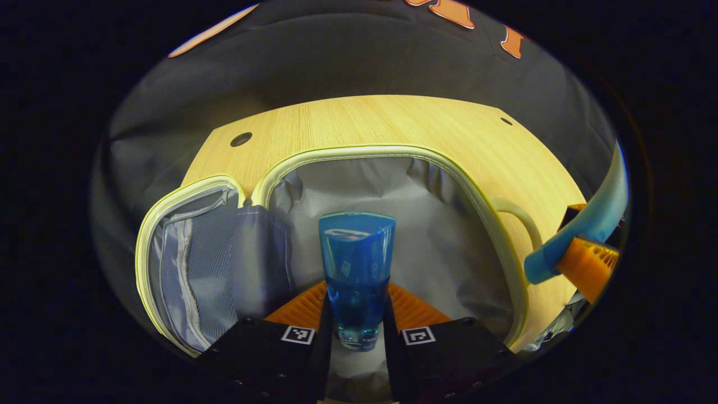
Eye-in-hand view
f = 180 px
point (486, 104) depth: 47.7 centimeters
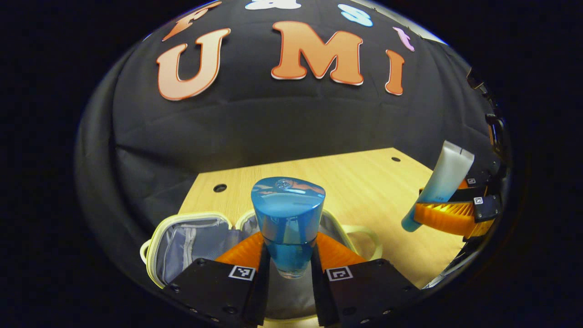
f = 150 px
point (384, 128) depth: 64.2 centimeters
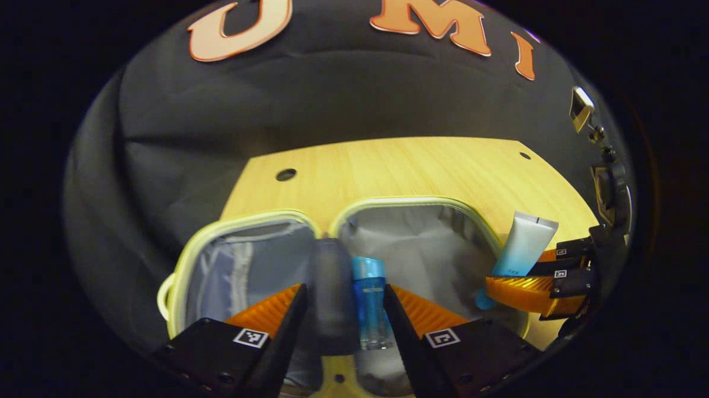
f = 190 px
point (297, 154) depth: 51.3 centimeters
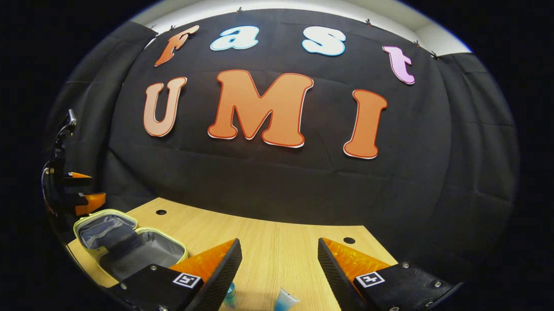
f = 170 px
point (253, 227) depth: 61.5 centimeters
